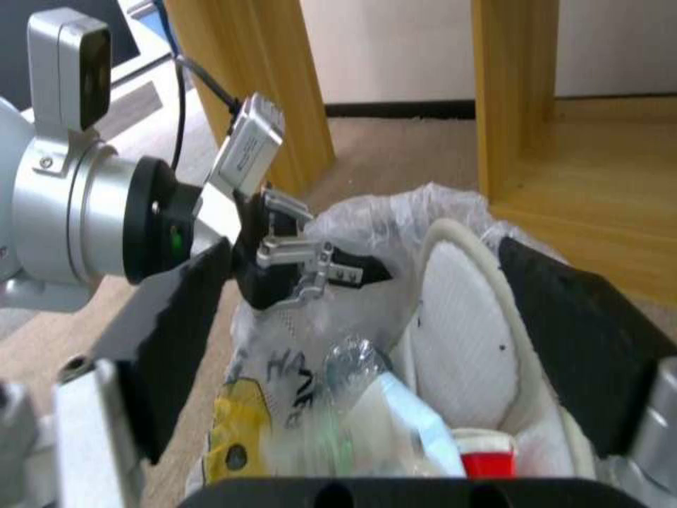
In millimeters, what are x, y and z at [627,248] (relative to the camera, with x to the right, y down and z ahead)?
(447, -8, 518)

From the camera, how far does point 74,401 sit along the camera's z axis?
0.06 m

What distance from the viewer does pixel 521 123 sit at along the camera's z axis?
2.088 ft

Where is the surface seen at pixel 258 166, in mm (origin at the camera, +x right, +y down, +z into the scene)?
(-50, -41, 213)

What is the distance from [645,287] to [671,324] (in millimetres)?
64

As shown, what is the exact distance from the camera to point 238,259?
215 millimetres

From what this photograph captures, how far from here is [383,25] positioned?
1119mm

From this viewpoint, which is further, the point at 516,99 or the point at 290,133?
the point at 290,133

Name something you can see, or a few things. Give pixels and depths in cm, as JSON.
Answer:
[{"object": "yellow wrapper", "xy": [240, 430], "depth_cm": 21.2}]

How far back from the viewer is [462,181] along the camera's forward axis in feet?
2.84

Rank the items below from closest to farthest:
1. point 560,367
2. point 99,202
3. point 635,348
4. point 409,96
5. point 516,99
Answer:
1. point 635,348
2. point 560,367
3. point 99,202
4. point 516,99
5. point 409,96

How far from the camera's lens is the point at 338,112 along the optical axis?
1410 mm

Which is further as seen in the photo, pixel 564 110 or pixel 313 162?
pixel 313 162

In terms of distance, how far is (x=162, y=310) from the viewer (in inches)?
3.18

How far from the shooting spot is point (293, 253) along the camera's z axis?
0.22m

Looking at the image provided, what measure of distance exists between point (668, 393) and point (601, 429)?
19mm

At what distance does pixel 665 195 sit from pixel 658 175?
0.149ft

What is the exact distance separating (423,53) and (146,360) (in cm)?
117.4
